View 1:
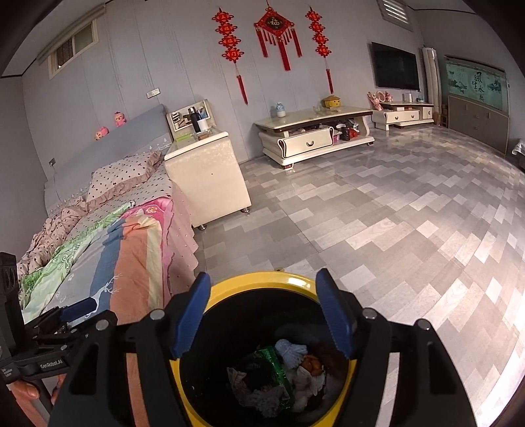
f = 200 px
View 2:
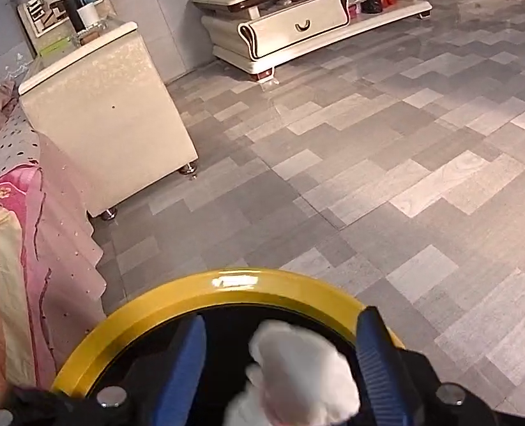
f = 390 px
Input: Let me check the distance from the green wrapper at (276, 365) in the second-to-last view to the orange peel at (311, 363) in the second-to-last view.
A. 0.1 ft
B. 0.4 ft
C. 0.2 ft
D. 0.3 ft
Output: D
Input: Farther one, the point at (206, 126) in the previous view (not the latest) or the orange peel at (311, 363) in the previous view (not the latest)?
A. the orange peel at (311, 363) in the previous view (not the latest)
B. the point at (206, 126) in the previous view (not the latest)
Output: B
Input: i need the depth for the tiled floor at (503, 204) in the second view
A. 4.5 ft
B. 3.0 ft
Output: B
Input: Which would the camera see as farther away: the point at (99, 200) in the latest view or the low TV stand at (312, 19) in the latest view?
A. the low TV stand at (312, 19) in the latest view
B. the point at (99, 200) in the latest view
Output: A
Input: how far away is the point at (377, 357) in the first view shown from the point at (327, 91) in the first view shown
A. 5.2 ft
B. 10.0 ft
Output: B
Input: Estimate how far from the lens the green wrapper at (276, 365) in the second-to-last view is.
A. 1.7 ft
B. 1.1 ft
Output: B
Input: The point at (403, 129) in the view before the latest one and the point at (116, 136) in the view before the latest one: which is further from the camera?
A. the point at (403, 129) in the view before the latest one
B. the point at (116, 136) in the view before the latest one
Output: A
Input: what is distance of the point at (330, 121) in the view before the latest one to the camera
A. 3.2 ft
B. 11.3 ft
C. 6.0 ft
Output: C
